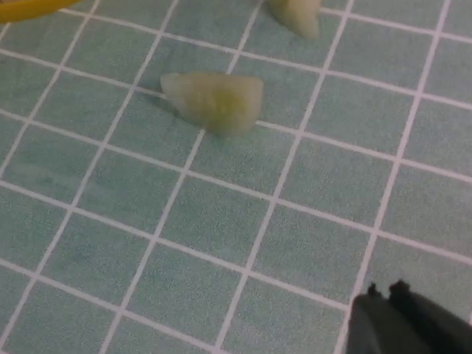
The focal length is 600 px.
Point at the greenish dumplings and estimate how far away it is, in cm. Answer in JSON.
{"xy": [217, 101], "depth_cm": 30.2}
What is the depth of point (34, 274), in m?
0.304
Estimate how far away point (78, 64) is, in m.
0.357
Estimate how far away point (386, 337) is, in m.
0.093
